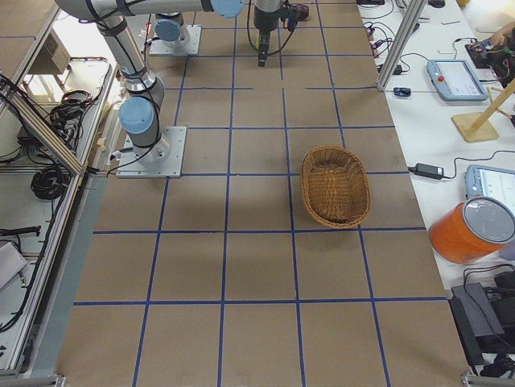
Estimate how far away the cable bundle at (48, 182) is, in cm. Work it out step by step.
Physical span ≈ 23.0 cm
Edge pixels: (30, 182), (67, 182)
Span in pixels = 67 − 30 = 37 px
Focal length ≈ 300 px
Distance from the camera = focal length × physical span ÷ span in pixels = 300 × 23.0 ÷ 37 = 186.5 cm
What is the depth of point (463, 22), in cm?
181.2
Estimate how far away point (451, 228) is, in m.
0.978
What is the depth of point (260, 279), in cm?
98.0
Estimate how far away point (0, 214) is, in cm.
181.5
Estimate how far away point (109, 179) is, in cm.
117.7
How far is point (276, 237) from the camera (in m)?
1.054
